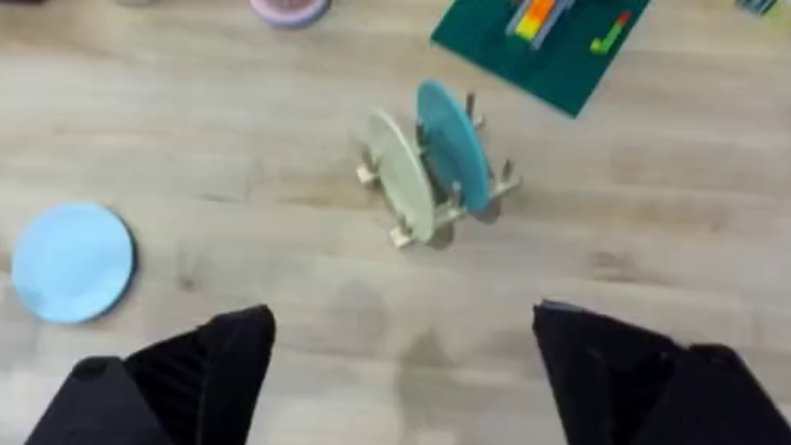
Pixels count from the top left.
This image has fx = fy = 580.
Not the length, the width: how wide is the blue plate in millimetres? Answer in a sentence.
The physical width of the blue plate comes out to 124 millimeters.

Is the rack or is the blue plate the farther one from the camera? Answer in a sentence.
As for the rack and the blue plate, the farther away is the blue plate.

